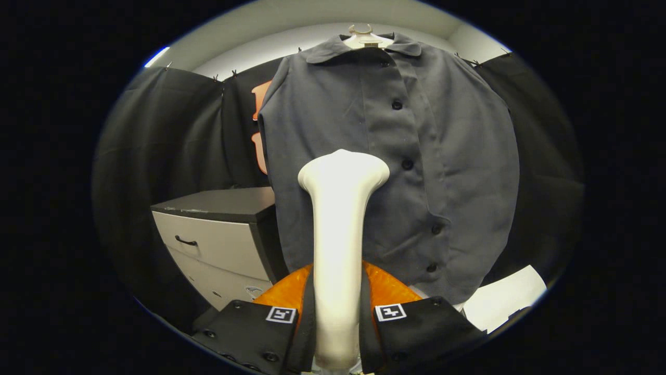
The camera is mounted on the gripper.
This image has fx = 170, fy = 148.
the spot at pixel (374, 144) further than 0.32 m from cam No
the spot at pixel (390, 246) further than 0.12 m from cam Yes
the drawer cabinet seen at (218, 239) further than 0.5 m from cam No
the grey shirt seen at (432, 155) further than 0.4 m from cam No
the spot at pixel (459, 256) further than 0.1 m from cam Yes
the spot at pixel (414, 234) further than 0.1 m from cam Yes
